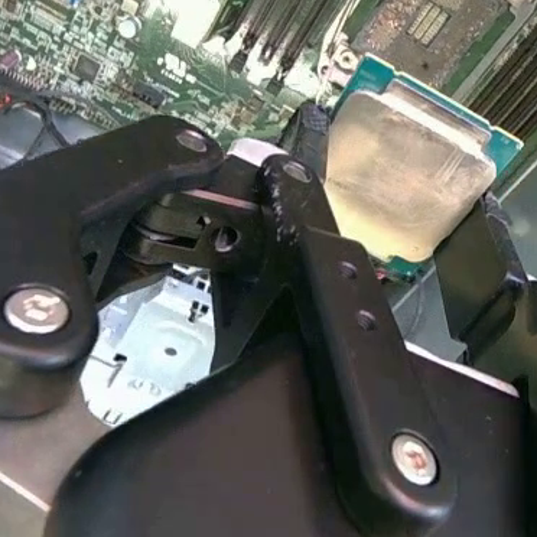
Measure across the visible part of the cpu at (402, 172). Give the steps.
Real span ≈ 4.2 cm
Opposite edges: (329, 128), (467, 212)
Span in the image = sqrt((467 - 329)^2 + (212 - 128)^2) = 162 px
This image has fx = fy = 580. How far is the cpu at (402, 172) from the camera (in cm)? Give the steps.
Depth = focal length * real span / span in the image = 580 * 4.2 / 162 = 15.0 cm
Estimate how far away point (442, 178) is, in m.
0.142
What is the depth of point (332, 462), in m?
0.064
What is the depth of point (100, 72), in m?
0.291
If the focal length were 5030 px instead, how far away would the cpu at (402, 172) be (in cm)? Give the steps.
Depth = focal length * real span / span in the image = 5030 * 4.2 / 162 = 130.4 cm
